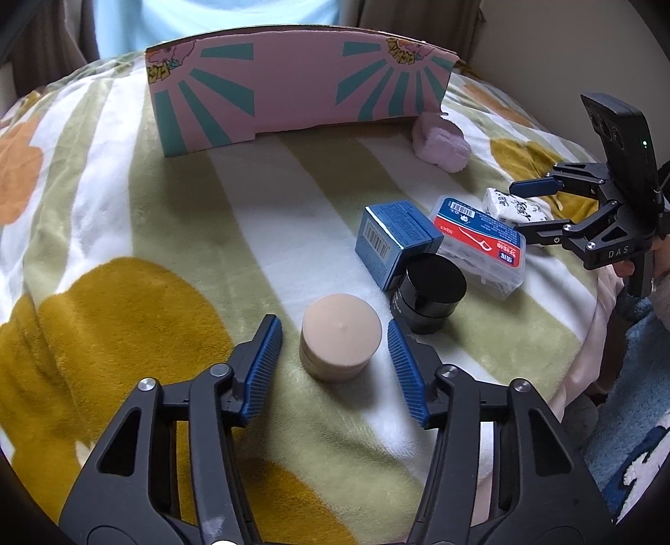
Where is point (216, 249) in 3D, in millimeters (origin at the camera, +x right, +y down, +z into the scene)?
(-70, -4, 141)

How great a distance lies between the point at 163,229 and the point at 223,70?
12.5 centimetres

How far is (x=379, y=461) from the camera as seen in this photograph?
82 mm

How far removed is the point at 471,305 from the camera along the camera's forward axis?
144 millimetres

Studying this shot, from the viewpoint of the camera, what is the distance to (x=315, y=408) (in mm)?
96

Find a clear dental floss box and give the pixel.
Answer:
[482,247]

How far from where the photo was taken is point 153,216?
141mm

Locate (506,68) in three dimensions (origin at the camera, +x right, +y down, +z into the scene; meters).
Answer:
(0.810, -0.892, 0.773)

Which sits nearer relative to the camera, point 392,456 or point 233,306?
point 392,456

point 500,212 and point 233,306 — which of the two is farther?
point 500,212

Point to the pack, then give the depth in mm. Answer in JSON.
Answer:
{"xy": [503, 206], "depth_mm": 181}

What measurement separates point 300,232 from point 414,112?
209 millimetres

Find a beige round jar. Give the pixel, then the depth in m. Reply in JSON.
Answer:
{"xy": [341, 342], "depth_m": 0.095}

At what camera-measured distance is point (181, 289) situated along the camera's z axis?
0.393ft

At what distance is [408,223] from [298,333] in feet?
0.28

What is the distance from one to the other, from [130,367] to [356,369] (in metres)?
0.10

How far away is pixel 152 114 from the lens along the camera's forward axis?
21.8 centimetres

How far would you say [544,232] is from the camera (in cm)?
15.1

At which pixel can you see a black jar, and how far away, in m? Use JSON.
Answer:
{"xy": [431, 291], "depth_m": 0.118}

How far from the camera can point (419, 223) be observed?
0.468 feet

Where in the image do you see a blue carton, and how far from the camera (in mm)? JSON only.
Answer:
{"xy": [396, 241], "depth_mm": 130}

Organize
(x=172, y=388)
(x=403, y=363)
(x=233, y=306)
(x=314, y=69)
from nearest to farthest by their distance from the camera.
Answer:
(x=172, y=388)
(x=403, y=363)
(x=233, y=306)
(x=314, y=69)
